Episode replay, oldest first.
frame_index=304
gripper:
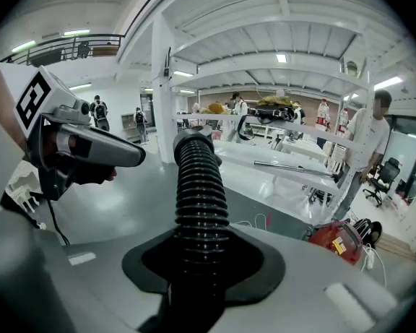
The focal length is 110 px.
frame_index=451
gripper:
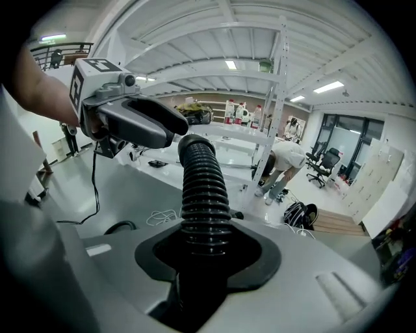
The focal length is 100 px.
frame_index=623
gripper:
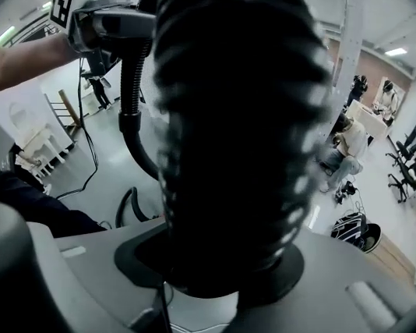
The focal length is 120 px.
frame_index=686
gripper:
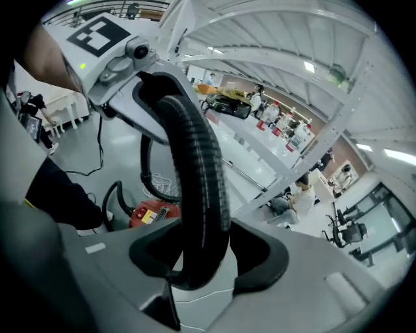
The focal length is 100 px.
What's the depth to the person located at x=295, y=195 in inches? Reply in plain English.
About 38.4 in.
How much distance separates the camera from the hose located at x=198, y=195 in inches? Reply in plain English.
2.7 in, roughly.
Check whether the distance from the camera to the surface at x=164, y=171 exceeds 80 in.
Nope.
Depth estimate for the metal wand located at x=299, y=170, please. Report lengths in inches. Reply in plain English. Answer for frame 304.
That's 30.2 in.
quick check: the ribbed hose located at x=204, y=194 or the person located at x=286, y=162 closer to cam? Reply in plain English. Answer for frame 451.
I'd say the ribbed hose.
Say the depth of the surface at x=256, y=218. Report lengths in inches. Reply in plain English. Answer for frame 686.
I'd say 51.6 in.
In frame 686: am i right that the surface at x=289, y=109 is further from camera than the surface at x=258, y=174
Yep.
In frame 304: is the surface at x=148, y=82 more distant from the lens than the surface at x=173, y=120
Yep.
